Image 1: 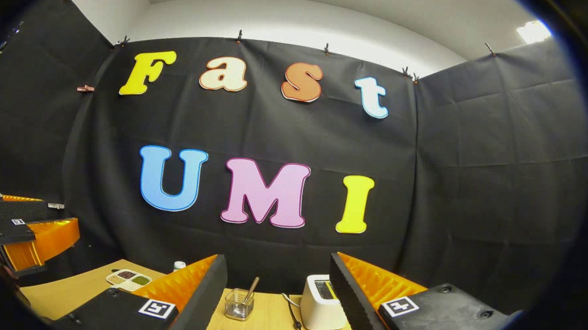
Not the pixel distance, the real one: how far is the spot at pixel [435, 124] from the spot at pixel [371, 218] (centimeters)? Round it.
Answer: 75 centimeters.
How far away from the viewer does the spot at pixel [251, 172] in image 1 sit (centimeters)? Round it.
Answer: 94 centimeters.
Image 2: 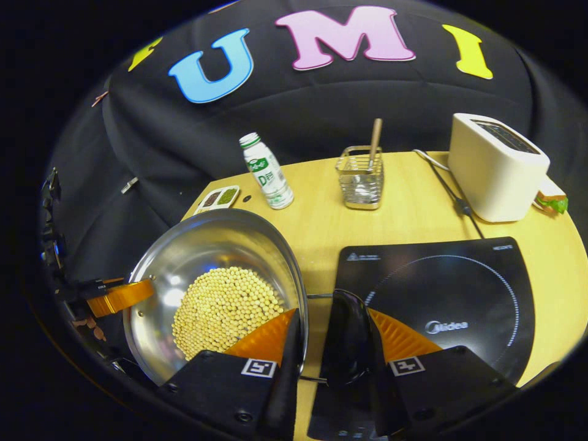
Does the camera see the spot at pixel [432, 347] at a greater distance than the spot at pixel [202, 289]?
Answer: No.
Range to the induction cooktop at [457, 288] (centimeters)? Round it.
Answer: 16 centimeters.
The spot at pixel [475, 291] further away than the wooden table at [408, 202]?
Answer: No.
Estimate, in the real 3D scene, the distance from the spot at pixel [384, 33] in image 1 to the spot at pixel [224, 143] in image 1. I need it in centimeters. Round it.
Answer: 192 centimeters.
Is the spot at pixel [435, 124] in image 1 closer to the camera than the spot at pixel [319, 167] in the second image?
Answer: No.
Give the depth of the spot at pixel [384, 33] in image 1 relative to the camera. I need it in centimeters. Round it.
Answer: 155 centimeters.
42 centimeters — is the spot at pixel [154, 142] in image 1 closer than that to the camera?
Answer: No.
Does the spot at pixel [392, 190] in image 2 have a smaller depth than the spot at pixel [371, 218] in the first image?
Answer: Yes.
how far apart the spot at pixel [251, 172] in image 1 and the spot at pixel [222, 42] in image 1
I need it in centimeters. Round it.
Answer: 95 centimeters.
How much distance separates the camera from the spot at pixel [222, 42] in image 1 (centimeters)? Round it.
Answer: 106 centimeters.
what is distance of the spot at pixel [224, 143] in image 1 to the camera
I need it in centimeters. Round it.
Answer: 95 centimeters.
